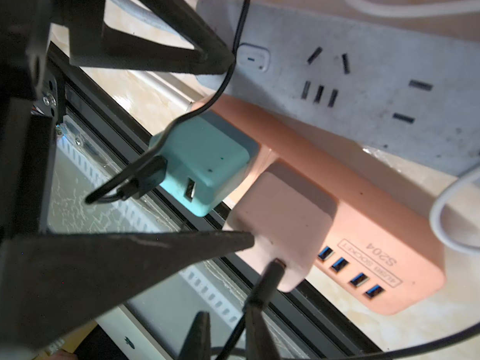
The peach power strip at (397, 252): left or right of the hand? Right.
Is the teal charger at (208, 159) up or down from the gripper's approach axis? Up.
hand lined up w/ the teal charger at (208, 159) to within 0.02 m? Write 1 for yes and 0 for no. 0
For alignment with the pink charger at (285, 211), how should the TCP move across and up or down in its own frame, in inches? 1.0 in right, 0.9 in up.
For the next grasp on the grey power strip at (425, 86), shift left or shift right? Right.
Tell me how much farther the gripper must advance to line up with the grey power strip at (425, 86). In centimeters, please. 4.3 cm.
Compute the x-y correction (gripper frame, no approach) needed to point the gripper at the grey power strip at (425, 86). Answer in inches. 3.0 in right, 2.9 in up.
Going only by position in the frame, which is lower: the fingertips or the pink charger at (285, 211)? The fingertips.
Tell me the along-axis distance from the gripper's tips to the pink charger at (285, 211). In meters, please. 0.038 m.
